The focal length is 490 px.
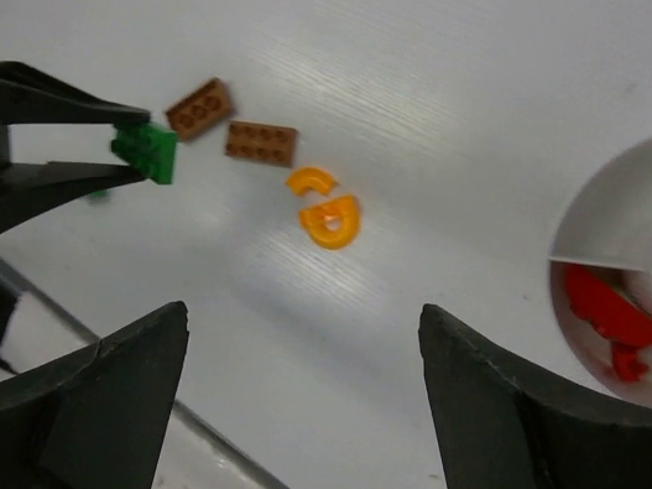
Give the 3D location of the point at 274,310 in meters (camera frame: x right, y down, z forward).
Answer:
(-0.046, 0.058, 0.426)

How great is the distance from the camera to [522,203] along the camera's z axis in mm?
346

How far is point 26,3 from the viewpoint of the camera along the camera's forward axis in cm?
53.2

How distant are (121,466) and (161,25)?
0.457m

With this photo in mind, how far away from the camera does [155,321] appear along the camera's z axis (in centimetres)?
12.3

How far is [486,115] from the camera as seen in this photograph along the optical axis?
35.2 centimetres

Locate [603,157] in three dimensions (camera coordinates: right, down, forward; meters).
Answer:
(0.185, -0.058, 0.326)

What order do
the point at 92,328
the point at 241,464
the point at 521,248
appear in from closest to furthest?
the point at 521,248 → the point at 241,464 → the point at 92,328

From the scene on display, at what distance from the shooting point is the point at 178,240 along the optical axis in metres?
0.464

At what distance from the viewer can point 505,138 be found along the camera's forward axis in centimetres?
34.9

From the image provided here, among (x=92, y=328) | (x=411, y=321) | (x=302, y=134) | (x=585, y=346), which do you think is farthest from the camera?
(x=92, y=328)

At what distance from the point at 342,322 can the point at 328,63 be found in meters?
0.212

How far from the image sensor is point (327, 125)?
0.400 meters

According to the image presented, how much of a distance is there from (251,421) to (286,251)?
160 mm

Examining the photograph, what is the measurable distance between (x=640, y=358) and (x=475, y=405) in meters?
0.235

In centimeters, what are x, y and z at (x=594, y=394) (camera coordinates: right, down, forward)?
(4.5, 2.5, 8.1)

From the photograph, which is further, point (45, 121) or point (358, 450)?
point (358, 450)

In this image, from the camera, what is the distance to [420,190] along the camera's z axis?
1.225 ft

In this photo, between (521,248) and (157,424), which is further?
(521,248)

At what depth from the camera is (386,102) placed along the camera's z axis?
38.1 cm

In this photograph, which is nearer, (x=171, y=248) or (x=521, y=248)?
(x=521, y=248)

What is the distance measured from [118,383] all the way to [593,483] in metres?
0.086

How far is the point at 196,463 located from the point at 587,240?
39.1cm
